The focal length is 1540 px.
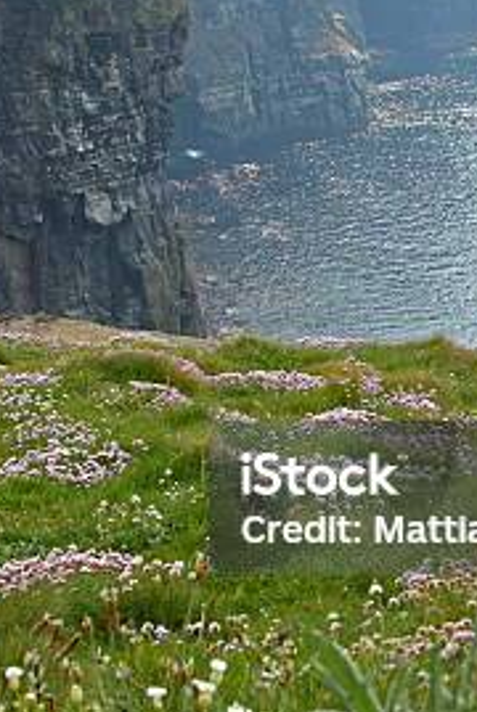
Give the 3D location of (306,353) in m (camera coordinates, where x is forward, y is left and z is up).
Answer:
(30.55, -1.34, 0.05)

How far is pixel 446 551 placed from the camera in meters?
12.7

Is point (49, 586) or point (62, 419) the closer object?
point (49, 586)

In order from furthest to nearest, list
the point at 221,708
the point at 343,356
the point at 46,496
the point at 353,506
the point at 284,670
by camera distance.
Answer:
1. the point at 343,356
2. the point at 46,496
3. the point at 353,506
4. the point at 284,670
5. the point at 221,708

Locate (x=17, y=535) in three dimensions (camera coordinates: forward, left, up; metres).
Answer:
(15.50, 2.16, -1.76)

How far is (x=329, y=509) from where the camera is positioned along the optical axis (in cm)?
1435

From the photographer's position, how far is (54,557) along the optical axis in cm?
1285

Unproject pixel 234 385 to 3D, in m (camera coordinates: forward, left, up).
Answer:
(24.74, 0.06, -0.46)

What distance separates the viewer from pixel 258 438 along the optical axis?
18.5 m

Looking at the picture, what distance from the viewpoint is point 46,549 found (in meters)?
15.0

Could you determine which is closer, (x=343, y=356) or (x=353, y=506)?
(x=353, y=506)

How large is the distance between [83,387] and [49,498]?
6.95 m

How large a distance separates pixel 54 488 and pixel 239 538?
4.15 meters

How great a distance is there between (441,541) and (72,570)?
306 centimetres

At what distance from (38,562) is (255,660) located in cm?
436

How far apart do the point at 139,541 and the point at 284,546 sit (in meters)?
2.12

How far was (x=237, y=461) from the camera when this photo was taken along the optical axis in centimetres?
1668

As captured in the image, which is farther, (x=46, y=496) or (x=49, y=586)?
(x=46, y=496)

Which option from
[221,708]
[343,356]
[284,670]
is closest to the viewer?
[221,708]

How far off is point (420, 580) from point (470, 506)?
10.2 feet

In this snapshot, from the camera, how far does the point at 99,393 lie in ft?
76.8

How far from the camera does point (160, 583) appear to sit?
459 inches

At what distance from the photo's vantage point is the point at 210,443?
17981mm
